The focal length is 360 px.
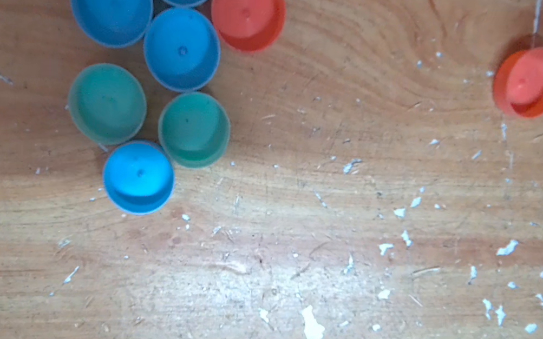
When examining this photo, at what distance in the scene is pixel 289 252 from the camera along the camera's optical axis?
0.534ft

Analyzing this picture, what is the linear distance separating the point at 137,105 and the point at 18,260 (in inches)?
3.06

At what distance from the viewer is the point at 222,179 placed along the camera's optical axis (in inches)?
5.85

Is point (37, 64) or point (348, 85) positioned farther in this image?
point (348, 85)

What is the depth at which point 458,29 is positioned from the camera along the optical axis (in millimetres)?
158

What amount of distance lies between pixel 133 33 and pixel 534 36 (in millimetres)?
163

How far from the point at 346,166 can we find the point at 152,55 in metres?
0.09

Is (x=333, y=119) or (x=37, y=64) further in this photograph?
(x=333, y=119)

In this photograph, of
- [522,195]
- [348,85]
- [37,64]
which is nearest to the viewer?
[37,64]

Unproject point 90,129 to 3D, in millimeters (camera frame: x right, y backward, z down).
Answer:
(-67, -128, -14)

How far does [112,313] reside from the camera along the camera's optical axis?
150 millimetres

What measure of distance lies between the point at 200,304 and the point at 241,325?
0.02 m

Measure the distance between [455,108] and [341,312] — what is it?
99 millimetres

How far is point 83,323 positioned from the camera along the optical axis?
0.15m

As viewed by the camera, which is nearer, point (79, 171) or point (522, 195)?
point (79, 171)

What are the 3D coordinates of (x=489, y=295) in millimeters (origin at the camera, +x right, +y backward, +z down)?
(108, -193, 60)

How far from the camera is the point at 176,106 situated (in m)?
0.13

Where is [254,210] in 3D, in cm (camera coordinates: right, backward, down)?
(-0.8, -15.5, 1.6)

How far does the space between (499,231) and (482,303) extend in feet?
0.12

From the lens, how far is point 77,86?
122mm

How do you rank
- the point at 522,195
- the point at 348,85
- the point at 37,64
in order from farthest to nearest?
1. the point at 522,195
2. the point at 348,85
3. the point at 37,64

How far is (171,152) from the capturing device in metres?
0.14

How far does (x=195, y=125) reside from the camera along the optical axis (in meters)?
0.14
